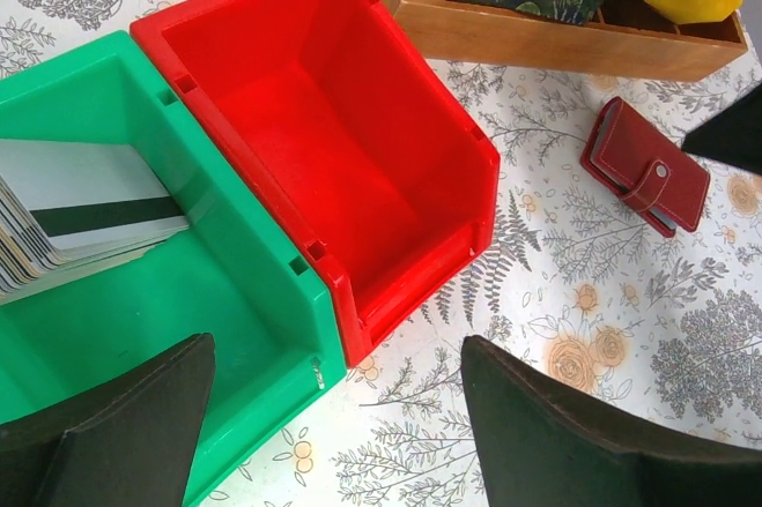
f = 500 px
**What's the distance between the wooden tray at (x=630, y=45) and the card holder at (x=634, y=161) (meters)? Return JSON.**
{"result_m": 0.094}

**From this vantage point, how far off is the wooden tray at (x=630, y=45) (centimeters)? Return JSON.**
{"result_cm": 39.1}

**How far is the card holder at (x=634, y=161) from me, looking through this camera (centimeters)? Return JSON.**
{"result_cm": 38.6}

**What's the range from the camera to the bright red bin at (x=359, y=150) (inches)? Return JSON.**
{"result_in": 12.6}

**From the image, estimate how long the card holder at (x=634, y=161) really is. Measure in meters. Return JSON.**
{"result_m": 0.114}

